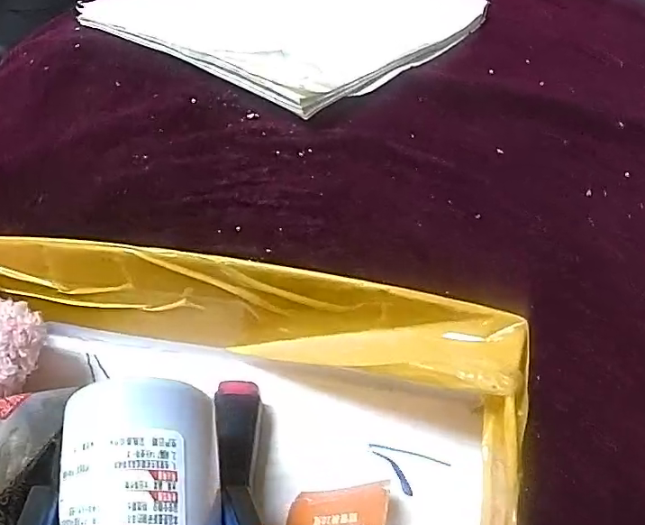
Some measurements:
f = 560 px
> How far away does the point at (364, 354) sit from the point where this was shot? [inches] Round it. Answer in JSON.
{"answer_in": 5}
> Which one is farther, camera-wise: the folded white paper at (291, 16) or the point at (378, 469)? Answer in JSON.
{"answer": "folded white paper at (291, 16)"}
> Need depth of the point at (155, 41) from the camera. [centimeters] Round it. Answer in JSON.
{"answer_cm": 26}
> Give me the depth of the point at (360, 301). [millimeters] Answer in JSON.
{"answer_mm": 130}
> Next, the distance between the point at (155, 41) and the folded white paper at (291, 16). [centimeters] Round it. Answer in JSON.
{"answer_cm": 8}
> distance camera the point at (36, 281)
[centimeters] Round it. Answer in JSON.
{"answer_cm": 14}
